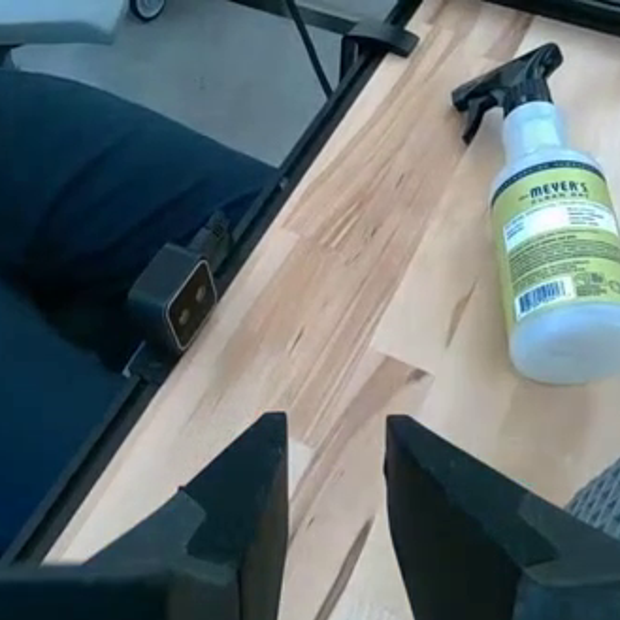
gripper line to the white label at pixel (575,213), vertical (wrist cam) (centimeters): up: 0.2
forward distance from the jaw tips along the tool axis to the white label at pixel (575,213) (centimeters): 23.6
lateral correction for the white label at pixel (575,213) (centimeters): right: 14.6
